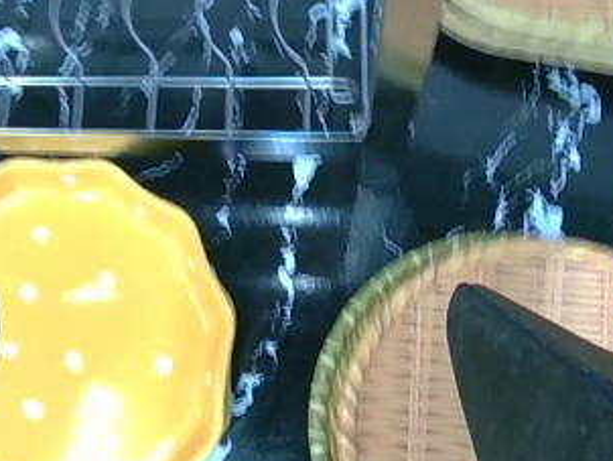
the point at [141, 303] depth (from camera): 38 cm
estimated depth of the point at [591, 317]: 37 cm
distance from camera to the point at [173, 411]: 36 cm
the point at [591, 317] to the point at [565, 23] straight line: 14 cm
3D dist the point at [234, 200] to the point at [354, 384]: 12 cm
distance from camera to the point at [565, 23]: 40 cm
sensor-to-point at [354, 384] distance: 37 cm
